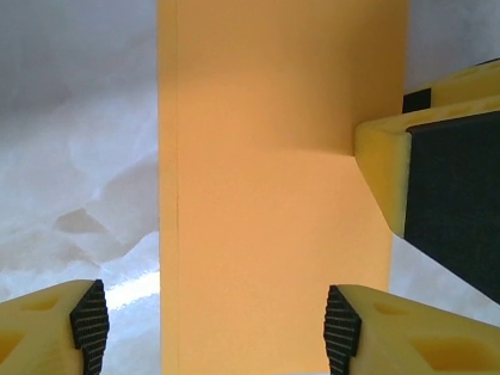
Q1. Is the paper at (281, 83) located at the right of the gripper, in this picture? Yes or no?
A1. yes

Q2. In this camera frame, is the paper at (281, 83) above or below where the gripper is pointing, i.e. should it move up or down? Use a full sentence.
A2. In the camera picture, the jaws need to travel toward the paper at (281, 83) by going up.

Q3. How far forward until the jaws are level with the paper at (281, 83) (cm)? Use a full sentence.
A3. For the fingertips to be even with the paper at (281, 83), the arm must advance 9.3 centimeters.

